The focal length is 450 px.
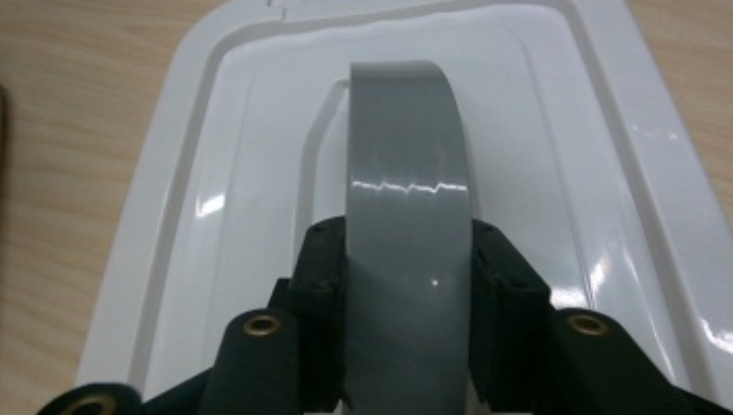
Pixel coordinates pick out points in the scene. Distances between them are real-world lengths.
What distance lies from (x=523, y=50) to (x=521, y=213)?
8.0 cm

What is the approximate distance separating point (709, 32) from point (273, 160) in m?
0.171

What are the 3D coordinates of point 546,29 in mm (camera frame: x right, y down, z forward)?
(70, -69, 177)

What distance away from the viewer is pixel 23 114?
0.190 meters

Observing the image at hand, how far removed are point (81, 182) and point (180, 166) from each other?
41 millimetres

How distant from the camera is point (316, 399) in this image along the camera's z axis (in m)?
0.071

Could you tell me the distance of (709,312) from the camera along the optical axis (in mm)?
93

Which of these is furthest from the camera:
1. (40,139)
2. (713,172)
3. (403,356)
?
(40,139)

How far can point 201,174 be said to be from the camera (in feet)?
0.546

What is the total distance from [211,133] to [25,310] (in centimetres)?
8.9

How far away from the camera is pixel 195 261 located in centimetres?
14.9

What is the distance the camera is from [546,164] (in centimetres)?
13.6

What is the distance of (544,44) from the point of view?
0.566 feet

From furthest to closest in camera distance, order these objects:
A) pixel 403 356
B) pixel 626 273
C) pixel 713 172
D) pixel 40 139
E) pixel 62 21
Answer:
pixel 62 21, pixel 40 139, pixel 713 172, pixel 626 273, pixel 403 356

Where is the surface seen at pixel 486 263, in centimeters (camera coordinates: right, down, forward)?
(2.1, 1.0, 7.7)

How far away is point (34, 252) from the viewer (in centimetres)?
15.9

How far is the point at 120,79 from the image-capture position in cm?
19.4

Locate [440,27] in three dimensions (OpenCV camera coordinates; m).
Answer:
(0.030, -0.073, 0.186)

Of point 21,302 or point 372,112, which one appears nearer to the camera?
point 372,112

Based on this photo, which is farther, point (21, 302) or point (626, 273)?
point (21, 302)

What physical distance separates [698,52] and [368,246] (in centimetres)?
16.5

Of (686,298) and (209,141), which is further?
(209,141)

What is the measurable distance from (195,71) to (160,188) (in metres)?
0.057
